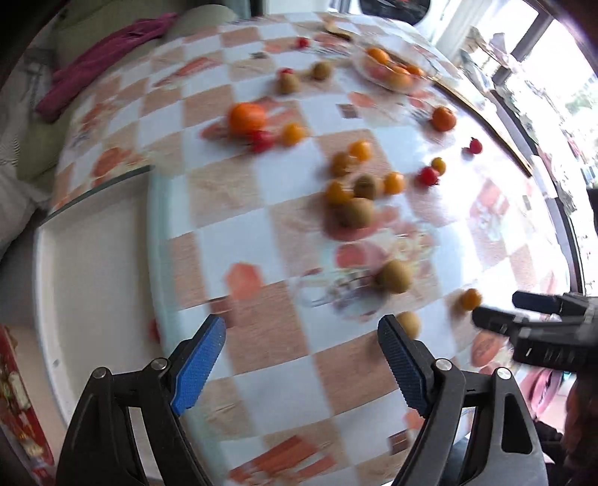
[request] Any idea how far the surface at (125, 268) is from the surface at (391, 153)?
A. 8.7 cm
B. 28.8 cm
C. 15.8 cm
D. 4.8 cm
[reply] B
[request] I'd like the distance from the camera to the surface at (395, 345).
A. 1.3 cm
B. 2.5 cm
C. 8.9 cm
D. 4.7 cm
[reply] C
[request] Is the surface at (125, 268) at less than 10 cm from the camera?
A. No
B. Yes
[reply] A
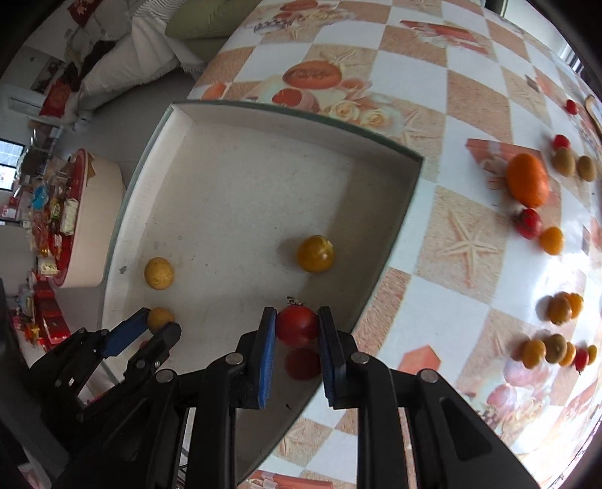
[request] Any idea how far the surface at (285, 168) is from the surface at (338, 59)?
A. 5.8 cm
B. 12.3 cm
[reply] B
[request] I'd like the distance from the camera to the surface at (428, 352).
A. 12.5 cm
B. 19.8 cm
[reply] A
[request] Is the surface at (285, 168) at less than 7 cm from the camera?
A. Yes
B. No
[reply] B
